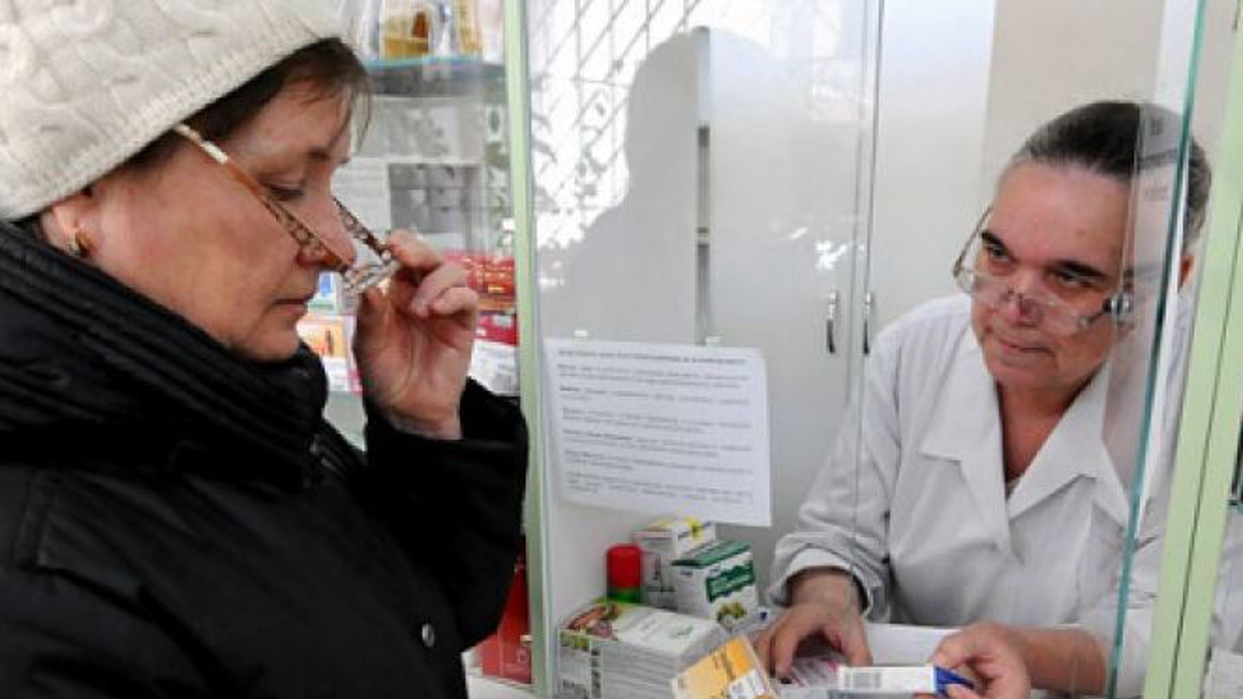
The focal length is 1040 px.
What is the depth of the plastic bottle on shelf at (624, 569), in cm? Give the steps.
Edges: (624, 542), (624, 603)
Real size ≈ 9.0 cm
Size in the image = 603 - 542 = 61 px
Depth = focal length × real size / size in the image = 1040 × 9.0 / 61 = 153.4 cm
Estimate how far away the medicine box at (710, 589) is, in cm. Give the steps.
Edges: (671, 584), (758, 584)
Real size ≈ 13.0 cm
Size in the image = 758 - 671 = 87 px
Depth = focal length × real size / size in the image = 1040 × 13.0 / 87 = 155.4 cm
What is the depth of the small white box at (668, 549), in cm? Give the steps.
Edges: (672, 517), (672, 606)
Real size ≈ 13.3 cm
Size in the image = 606 - 517 = 89 px
Depth = focal length × real size / size in the image = 1040 × 13.3 / 89 = 155.4 cm
